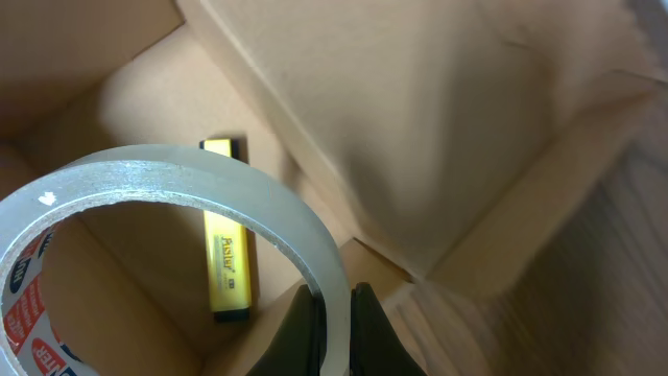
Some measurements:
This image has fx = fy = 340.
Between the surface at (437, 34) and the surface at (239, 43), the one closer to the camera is the surface at (239, 43).
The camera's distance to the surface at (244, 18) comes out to 13.1 centimetres.
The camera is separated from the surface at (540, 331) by 26.9 centimetres.
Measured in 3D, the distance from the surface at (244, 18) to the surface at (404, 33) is 6.9 centimetres.
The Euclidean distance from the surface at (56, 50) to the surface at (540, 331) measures 36.7 centimetres.
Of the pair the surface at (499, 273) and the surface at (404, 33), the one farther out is the surface at (404, 33).
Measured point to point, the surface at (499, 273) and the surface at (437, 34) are 10.7 centimetres apart.
